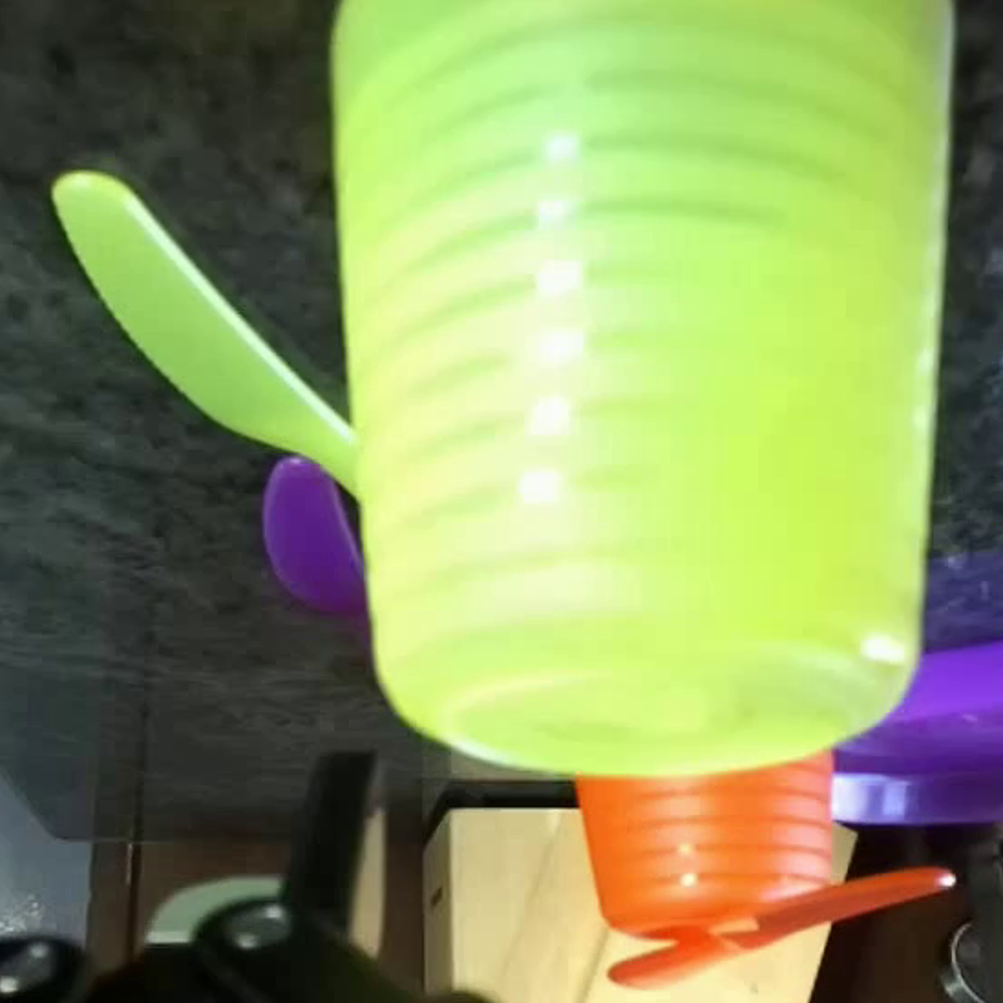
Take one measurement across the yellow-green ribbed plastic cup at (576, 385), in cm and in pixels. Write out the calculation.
Real size ≈ 6.1 cm
Edge pixels: (349, 385), (932, 385)
Size in pixels = 932 − 349 = 583 px
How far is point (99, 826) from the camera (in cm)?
62.3
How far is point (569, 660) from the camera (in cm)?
12.5
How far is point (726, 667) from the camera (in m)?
0.124
